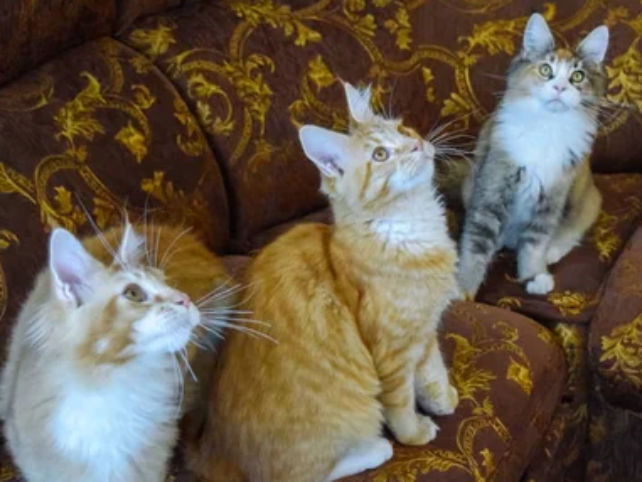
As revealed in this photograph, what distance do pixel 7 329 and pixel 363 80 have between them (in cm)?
96

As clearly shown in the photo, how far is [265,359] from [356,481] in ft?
0.70

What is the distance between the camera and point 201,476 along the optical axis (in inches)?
55.1

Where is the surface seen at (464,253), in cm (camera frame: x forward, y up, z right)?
(193, -2, 28)

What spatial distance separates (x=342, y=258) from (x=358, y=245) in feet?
0.10

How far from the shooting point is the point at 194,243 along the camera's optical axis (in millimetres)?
1542

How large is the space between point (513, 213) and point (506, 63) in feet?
1.44

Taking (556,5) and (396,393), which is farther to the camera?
(556,5)

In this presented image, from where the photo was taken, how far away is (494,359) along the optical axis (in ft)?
5.34

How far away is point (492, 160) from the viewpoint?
2.00 m

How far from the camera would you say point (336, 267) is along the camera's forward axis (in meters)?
1.43

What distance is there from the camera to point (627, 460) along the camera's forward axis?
1.79 meters

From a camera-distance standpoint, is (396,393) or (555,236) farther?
(555,236)

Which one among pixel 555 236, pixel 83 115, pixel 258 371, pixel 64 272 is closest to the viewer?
pixel 64 272

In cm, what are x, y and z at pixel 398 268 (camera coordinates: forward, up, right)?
(143, -4, 11)

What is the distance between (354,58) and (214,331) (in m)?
0.90

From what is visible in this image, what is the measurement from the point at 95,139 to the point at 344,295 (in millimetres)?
526

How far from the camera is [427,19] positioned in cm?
228

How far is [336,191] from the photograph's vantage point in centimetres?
145

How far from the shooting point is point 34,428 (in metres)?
1.18

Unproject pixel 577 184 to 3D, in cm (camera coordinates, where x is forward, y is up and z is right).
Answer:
(201, 12, 52)

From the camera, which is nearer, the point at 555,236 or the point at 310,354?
the point at 310,354

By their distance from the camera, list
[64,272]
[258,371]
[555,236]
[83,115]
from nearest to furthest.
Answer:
1. [64,272]
2. [258,371]
3. [83,115]
4. [555,236]
